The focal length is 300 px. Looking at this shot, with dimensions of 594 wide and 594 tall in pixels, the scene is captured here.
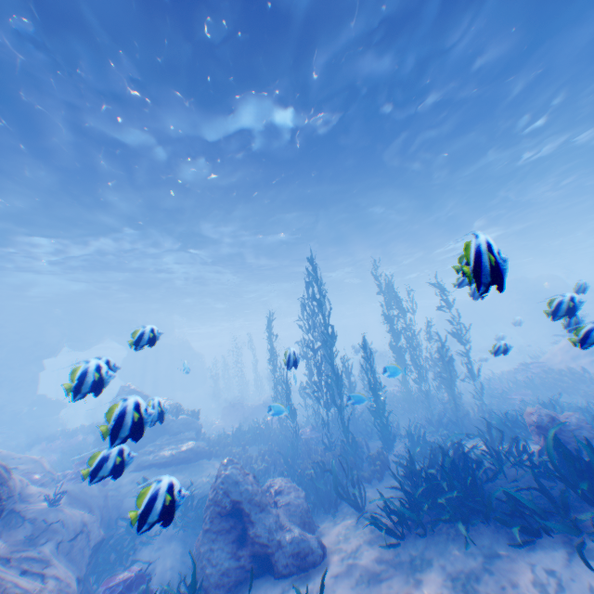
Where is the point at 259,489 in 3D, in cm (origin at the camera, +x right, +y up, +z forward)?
(-92, -470, 725)

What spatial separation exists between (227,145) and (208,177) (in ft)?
7.07

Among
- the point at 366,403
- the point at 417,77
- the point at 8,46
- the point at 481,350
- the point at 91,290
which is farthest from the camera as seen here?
the point at 481,350

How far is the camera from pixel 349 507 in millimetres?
8719

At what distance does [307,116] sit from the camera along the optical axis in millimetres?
10648

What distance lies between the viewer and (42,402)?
26312 mm

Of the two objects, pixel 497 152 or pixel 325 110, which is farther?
pixel 497 152

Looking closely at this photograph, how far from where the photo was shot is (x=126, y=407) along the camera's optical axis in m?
3.59

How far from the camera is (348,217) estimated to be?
19.1 metres

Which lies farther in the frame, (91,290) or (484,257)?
(91,290)

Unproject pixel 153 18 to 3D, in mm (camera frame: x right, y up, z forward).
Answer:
(-3412, 6636, 7066)

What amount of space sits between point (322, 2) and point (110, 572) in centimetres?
1575

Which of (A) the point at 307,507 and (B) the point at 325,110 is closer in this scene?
(A) the point at 307,507

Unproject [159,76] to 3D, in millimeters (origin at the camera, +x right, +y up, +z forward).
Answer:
(-3908, 6251, 8422)

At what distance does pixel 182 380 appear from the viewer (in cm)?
3772

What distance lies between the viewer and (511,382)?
57.3 feet

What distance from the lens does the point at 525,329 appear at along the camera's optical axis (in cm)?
3434

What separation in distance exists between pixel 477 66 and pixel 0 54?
13.5 metres

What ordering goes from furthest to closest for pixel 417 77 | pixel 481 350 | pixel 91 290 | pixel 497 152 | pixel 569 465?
pixel 481 350, pixel 91 290, pixel 497 152, pixel 417 77, pixel 569 465

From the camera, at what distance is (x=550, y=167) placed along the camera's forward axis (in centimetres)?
1700

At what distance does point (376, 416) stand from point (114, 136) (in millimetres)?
13960

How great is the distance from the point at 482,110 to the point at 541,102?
2450 millimetres

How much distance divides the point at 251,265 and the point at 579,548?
904 inches
